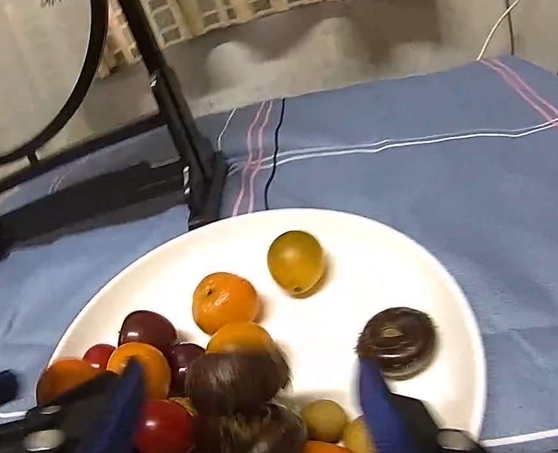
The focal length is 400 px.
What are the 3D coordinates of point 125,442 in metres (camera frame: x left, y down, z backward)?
(0.038, 0.053, -0.083)

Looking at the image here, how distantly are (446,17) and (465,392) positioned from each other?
982 millimetres

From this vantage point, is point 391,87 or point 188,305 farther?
point 391,87

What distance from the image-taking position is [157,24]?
31.37 inches

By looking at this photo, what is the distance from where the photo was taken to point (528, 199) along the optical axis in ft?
0.894

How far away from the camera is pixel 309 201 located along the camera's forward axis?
351 millimetres

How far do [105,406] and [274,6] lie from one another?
914mm

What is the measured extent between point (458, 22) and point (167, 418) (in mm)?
1057

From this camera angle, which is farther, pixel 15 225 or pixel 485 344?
pixel 15 225

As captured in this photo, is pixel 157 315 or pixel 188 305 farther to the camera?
pixel 188 305

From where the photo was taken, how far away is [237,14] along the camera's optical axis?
31.95 inches

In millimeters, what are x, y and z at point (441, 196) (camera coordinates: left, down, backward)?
(-134, -26, -308)

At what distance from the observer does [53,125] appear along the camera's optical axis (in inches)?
13.48

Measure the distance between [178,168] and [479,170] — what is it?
27.9cm

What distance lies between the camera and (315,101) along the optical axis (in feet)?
1.723

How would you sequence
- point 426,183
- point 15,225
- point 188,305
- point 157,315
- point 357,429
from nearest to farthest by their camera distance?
point 357,429 → point 157,315 → point 188,305 → point 426,183 → point 15,225

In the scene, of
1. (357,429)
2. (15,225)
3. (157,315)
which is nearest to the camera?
(357,429)

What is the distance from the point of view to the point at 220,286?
236 mm

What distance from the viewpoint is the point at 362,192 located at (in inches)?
13.49

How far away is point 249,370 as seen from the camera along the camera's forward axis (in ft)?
0.485

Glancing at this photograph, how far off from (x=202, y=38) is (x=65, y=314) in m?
0.832

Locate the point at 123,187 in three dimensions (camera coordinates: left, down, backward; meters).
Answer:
(0.157, -0.042, -0.383)
